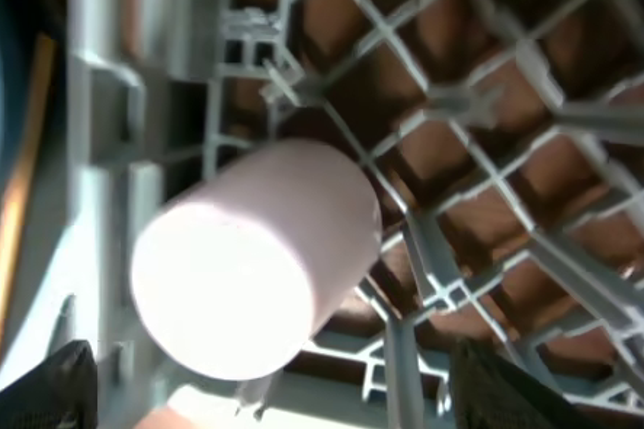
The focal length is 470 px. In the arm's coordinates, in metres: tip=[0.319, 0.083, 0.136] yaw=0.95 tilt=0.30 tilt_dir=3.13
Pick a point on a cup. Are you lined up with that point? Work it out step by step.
Cup: pixel (256, 252)
Where the gripper would land: (301, 312)
Error right in the picture ≈ -0.012 m
Error up in the picture ≈ 0.016 m
Picture right, in the arm's axes = (cos(yaw), sin(yaw)) = (cos(0.95), sin(0.95)) = (0.582, 0.813)
Picture up, in the arm's axes = (-sin(yaw), cos(yaw)) = (-0.813, 0.582)
Move = error right × picture right + error up × picture up = -0.012 × (0.582, 0.813) + 0.016 × (-0.813, 0.582) = (-0.020, 0.000) m
Target = tip + move = (0.319, 0.083) + (-0.020, 0.000) = (0.299, 0.083) m
Length of the move = √((-0.020)² + 0.000²) = 0.02000 m
Lined up (within 0.02 m)? 0.02000 ≥ 0.02, so no
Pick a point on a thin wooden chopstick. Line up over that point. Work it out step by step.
Thin wooden chopstick: pixel (13, 208)
Where the gripper would land: (301, 312)
Error right in the picture ≈ -0.173 m
Error up in the picture ≈ 0.003 m
Picture right, in the arm's axes = (cos(yaw), sin(yaw)) = (cos(0.95), sin(0.95)) = (0.582, 0.813)
Picture up, in the arm's axes = (-sin(yaw), cos(yaw)) = (-0.813, 0.582)
Move = error right × picture right + error up × picture up = -0.173 × (0.582, 0.813) + 0.003 × (-0.813, 0.582) = (-0.103, -0.139) m
Target = tip + move = (0.319, 0.083) + (-0.103, -0.139) = (0.216, -0.056) m
Length of the move = √((-0.103)² + (-0.139)²) = 0.173 m
Lined up before the move (within 0.02 m)? 0.173 ≥ 0.02, so no
